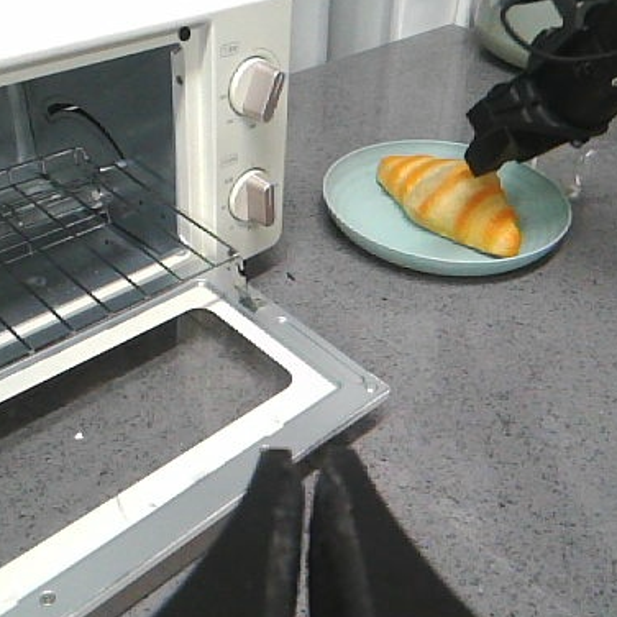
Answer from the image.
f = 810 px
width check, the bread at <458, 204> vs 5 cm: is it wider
yes

